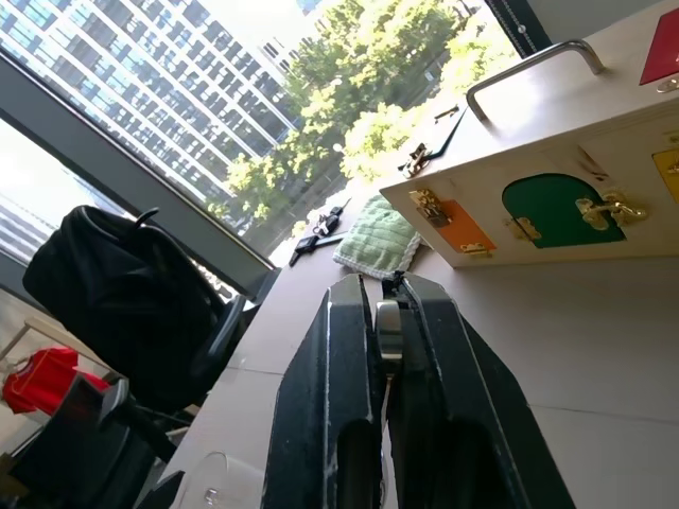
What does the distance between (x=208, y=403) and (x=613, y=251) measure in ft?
2.08

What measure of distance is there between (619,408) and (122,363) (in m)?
0.99

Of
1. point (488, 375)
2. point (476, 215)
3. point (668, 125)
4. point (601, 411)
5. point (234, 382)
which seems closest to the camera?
point (488, 375)

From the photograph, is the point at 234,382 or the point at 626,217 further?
the point at 234,382

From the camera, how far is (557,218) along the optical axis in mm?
320

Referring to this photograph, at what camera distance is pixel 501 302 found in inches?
15.23

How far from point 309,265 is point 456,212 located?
399mm

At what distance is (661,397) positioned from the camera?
0.26 metres

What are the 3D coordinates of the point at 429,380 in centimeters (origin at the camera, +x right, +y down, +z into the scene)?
(1.5, 1.9, 6.5)

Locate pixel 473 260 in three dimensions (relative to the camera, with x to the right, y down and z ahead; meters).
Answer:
(0.140, 0.002, 0.420)

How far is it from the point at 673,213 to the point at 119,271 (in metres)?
0.92

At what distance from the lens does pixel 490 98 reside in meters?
0.37

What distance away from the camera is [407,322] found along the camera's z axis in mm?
78

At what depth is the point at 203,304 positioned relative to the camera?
995mm

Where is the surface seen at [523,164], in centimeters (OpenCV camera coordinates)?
(13.6, -6.7, 29.8)

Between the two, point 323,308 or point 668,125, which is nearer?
point 323,308

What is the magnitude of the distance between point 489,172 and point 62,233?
0.89 metres

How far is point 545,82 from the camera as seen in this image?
0.32 m

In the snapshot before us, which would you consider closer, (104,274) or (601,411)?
(601,411)

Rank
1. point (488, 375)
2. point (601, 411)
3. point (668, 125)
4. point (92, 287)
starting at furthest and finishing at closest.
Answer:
point (92, 287), point (601, 411), point (668, 125), point (488, 375)

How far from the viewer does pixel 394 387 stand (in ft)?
0.23

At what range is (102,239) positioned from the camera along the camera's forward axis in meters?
0.89

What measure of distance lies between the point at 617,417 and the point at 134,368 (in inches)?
38.72
